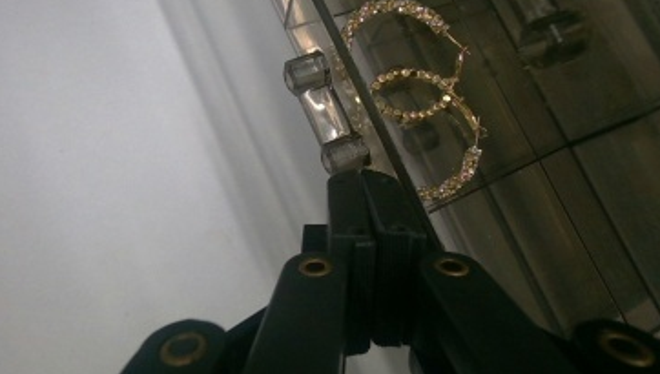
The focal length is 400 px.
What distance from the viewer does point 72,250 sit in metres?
0.134

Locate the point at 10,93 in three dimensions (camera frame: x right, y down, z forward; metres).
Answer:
(-0.118, -0.034, 0.140)

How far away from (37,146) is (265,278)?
9.5 cm

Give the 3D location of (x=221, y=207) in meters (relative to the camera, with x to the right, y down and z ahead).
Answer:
(-0.041, 0.008, 0.149)

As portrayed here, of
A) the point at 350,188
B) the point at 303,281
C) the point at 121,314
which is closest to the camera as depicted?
the point at 303,281

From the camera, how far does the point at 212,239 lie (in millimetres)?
146

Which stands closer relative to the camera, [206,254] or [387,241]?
[387,241]

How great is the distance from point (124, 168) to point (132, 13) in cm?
6.6

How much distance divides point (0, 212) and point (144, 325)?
0.063 meters

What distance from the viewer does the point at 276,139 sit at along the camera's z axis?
0.160 meters

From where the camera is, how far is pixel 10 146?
0.446ft

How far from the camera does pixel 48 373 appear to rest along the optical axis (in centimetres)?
12.5

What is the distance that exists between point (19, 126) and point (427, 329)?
154 millimetres

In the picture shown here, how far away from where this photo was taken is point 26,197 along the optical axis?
0.134m

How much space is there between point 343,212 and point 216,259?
80 millimetres

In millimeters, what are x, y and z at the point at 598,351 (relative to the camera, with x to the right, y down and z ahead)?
(35, 22, 53)

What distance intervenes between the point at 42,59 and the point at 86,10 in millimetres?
27

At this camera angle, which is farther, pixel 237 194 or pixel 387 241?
pixel 237 194

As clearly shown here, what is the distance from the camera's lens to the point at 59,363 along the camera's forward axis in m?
0.126

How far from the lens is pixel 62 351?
127 millimetres

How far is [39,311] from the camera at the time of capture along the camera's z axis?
0.419 ft

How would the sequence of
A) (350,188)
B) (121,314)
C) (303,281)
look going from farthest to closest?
(121,314), (350,188), (303,281)
